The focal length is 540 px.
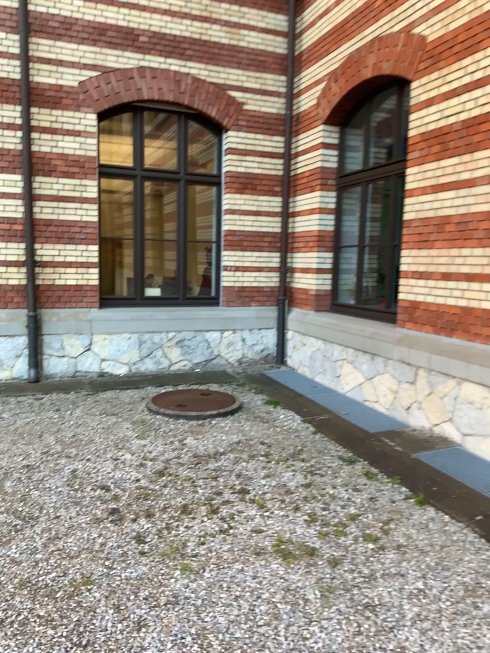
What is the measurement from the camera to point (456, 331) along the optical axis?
459 centimetres

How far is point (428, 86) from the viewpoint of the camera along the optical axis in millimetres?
4742

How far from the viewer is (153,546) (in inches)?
113

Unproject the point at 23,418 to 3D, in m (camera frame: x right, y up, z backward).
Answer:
(-2.04, -0.92, -4.96)

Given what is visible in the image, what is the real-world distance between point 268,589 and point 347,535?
0.70 metres

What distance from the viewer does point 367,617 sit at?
236 centimetres

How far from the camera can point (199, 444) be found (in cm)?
441

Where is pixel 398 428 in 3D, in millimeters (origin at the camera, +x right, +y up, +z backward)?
(1363, -966, -4746)

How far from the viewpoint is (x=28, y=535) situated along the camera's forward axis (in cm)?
294

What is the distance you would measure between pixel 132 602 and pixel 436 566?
5.03 feet

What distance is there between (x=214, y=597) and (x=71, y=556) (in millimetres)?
806

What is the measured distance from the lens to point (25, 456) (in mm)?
4066

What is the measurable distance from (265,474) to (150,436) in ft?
3.91

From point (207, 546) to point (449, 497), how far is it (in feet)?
5.48

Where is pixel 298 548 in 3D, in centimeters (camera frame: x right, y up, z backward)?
(29, -123, -289)

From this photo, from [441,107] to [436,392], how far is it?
8.20 feet

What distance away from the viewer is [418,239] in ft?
16.3

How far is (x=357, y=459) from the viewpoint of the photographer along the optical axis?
419cm
